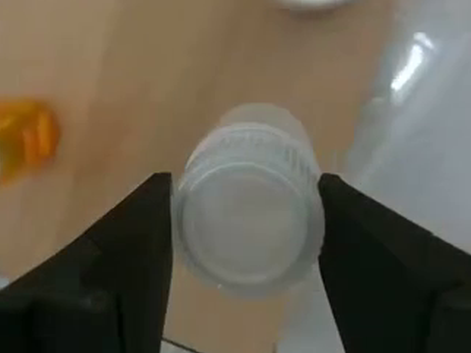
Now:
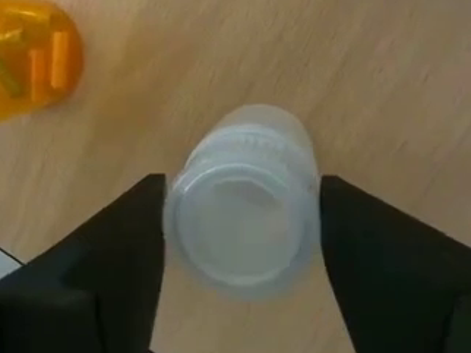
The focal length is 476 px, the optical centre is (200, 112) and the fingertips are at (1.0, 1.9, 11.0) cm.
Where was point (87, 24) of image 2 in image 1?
[57, 108]
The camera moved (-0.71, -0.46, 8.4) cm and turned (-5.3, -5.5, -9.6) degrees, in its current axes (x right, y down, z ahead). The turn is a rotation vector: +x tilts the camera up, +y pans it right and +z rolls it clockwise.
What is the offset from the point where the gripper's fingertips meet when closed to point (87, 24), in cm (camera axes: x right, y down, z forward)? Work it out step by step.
In image 1: (57, 108)
Lens distortion: small
Corrected for the turn = (57, 108) rotated by (5.3, 5.5, 9.6) degrees = (111, 45)
Parallax in x = 111 − 87 = 24 px
Pixels from centre = 111 − 200 = -89 px
Depth = (focal length × move right − pixels from centre × move ahead) ÷ parallax = (476 × (-0.71) − (-89) × 8.4) ÷ 24 = (-337.96 − (-747.6)) ÷ 24 = 409.64 ÷ 24 = 17.1 cm
Right of the camera = (x − centre x) × depth ÷ focal length = (87 − 200) × 17.1 ÷ 476 = -4.1 cm
Down from the camera = (y − centre y) × depth ÷ focal length = (24 − 112) × 17.1 ÷ 476 = -3.2 cm
From the fingertips = (right, down, depth) − fingertips = (-4.1, -3.2, 17.1) − (1.0, 1.9, 11.0) = (-5.1, -5.1, 6.1) cm
Would closing now pinch that exact spot? no
